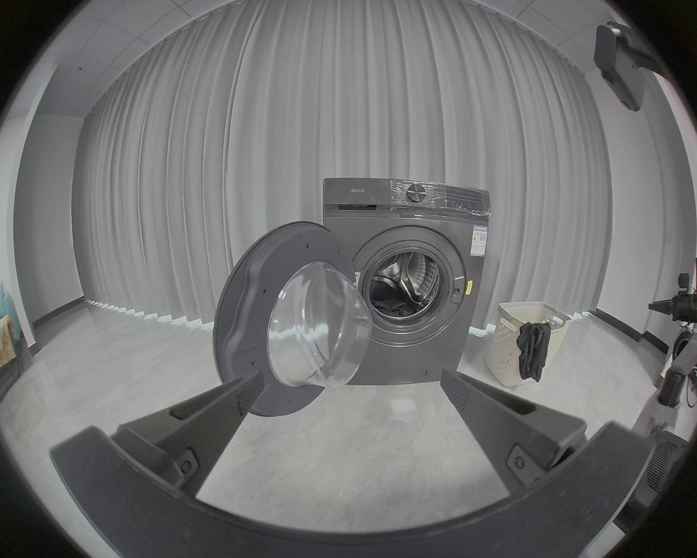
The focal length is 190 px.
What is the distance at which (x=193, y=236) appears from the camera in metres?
1.012

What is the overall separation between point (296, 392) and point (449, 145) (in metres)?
1.310

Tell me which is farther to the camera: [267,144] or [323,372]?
[267,144]

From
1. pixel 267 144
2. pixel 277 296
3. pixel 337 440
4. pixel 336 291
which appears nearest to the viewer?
pixel 277 296

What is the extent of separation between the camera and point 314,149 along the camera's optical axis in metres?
0.941

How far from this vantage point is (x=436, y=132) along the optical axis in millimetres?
847

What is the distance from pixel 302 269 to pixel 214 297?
112.7cm

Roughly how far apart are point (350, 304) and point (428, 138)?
3.582 ft

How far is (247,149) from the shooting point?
86.0cm

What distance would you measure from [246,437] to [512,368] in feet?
3.772

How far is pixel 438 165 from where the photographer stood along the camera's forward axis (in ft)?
2.966

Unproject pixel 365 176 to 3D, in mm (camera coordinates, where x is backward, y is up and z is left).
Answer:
(-959, 564, -96)

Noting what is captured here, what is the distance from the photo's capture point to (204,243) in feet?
3.436

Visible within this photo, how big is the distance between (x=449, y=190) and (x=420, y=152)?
565 millimetres

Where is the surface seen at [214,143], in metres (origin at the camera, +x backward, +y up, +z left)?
(-0.837, 0.816, 0.809)

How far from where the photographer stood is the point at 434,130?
85.5 cm

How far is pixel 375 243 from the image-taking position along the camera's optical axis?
61.5 centimetres

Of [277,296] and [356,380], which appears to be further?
[356,380]

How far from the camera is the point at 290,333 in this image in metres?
0.314

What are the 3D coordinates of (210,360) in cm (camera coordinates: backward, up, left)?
(-88.0, -47.1, 79.2)

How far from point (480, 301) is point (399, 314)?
0.756 m

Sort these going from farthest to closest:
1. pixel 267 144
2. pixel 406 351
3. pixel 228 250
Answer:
pixel 228 250 > pixel 267 144 > pixel 406 351

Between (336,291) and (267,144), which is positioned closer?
(336,291)
